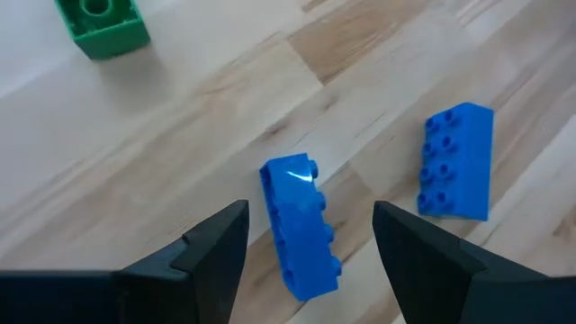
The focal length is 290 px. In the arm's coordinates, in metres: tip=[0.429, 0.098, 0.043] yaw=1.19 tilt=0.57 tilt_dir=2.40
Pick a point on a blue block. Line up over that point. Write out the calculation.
Blue block: at (301, 227)
Where the gripper would land: (301, 216)
Error right in the picture: about 0.000 m
Error up in the picture: about -0.004 m
Picture right, in the arm's axes = (cos(yaw), sin(yaw)) = (cos(1.19), sin(1.19)) = (0.372, 0.928)
Picture up, in the arm's axes = (-sin(yaw), cos(yaw)) = (-0.928, 0.372)
Move = error right * picture right + error up * picture up = 0.000 * (0.372, 0.928) + (-0.004) * (-0.928, 0.372) = (0.004, -0.001) m
Target = tip + move = (0.429, 0.098) + (0.004, -0.001) = (0.433, 0.097) m
Distance to move = sqrt(0.004^2 + (-0.001)^2) = 0.004 m
Lined up already (within 0.02 m)? 0.004 < 0.02, so yes
